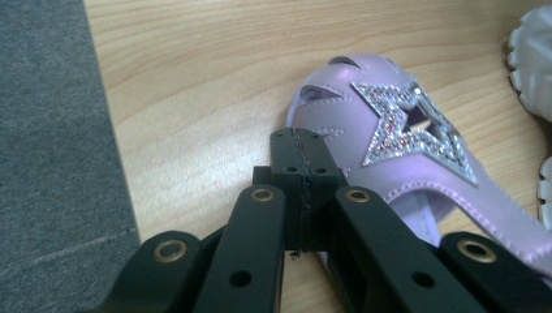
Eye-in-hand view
need distance the lilac sandal at (339, 98) to the spot at pixel (119, 214)
Give it in mm.

Estimated: 714 millimeters.

what's the real distance the spot at pixel (310, 295) to the spot at pixel (192, 244)
Give it in mm.

Roughly 79 millimeters in a straight line.

Estimate the true distance between the spot at pixel (524, 56) and the spot at pixel (309, 48). Give it in mm.

Just about 153 millimeters.

In this picture, how far from the camera is the lilac sandal at (339, 98)? Give it in mm.

About 115 millimeters from the camera.

Work out how far the spot at pixel (152, 161) is from the camera's viewpoint. Give it in mm.

That's 120 millimeters.

Measure the spot at pixel (152, 161) to the spot at pixel (137, 29), straight line. Give it in mm.

approx 68 millimeters

